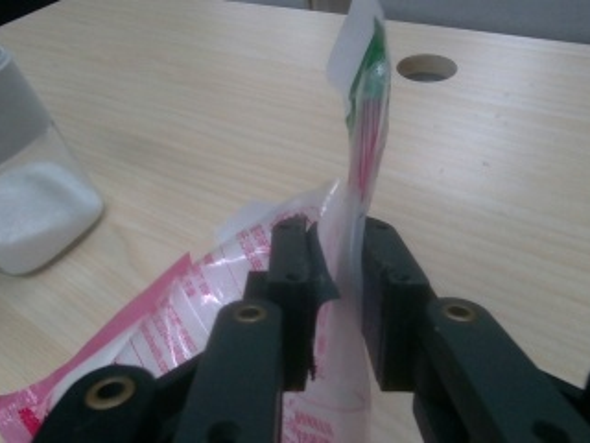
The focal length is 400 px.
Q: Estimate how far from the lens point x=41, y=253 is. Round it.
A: approximately 23 cm
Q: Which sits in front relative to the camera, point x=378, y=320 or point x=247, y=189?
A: point x=378, y=320
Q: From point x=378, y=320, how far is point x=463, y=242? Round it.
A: approximately 16 cm
